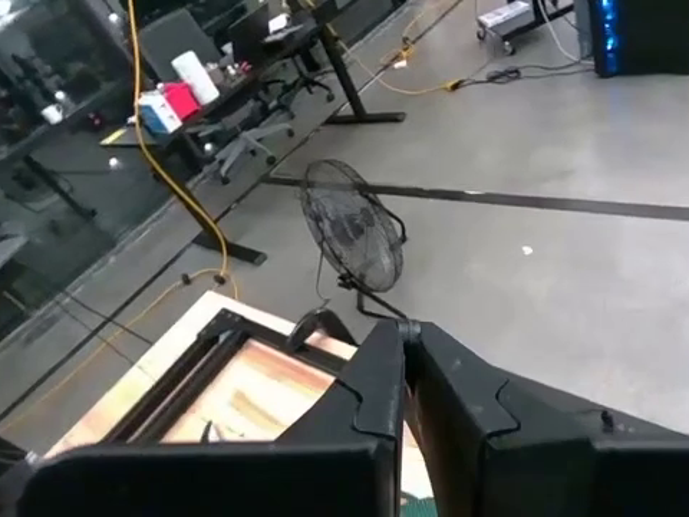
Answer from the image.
* **camera proximity the spot at 574,389 vs the spot at 500,76:** The spot at 574,389
* **the spot at 394,56 vs the spot at 574,358 depth delta:** 2.74 meters
* **depth of the spot at 577,290:** 1.52 meters
